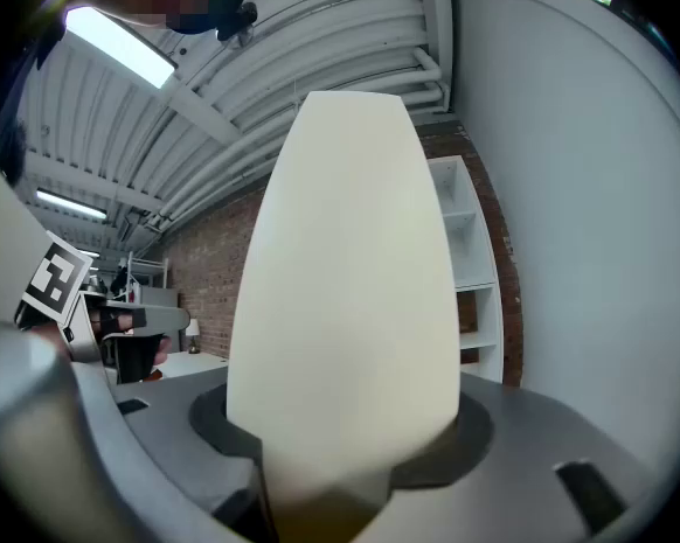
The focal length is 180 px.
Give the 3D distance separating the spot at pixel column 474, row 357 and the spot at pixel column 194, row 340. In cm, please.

263.8 centimetres

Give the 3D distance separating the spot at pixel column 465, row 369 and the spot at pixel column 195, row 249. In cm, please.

294.1 centimetres

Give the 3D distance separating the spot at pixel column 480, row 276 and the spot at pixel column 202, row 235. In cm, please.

274.7 centimetres

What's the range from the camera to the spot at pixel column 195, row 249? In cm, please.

191.4 centimetres

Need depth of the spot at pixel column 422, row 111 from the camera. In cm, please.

99.8 centimetres

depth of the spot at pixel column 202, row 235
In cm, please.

189.4 centimetres

